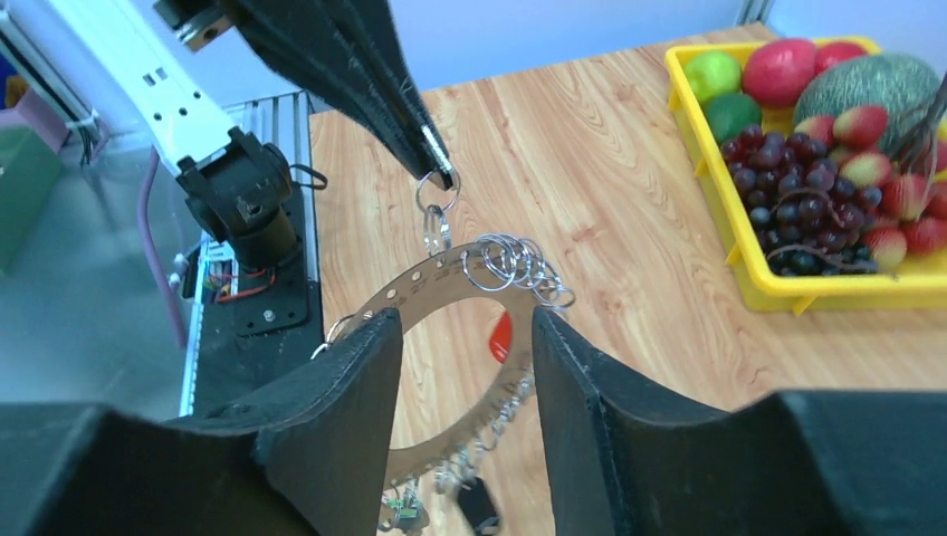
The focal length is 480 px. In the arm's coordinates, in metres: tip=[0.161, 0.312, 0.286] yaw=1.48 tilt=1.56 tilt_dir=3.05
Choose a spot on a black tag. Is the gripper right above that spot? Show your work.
Black tag: pixel (475, 501)
Going straight down, the gripper lands at: (472, 514)
Offset right in the image ≈ 0.001 m
Offset up in the image ≈ 0.009 m
Image right, in the arm's axes = (cos(yaw), sin(yaw)) = (cos(1.48), sin(1.48)) = (0.091, 0.996)
Image up, in the arm's axes = (-sin(yaw), cos(yaw)) = (-0.996, 0.091)
Move = offset right × image right + offset up × image up = 0.001 × (0.091, 0.996) + 0.009 × (-0.996, 0.091) = (-0.009, 0.002) m
New position = tip + move = (0.161, 0.312) + (-0.009, 0.002) = (0.152, 0.314) m
Length of the move = √((-0.009)² + 0.002²) = 0.009 m
Lined up (within 0.02 m)? 0.009 < 0.02, so yes
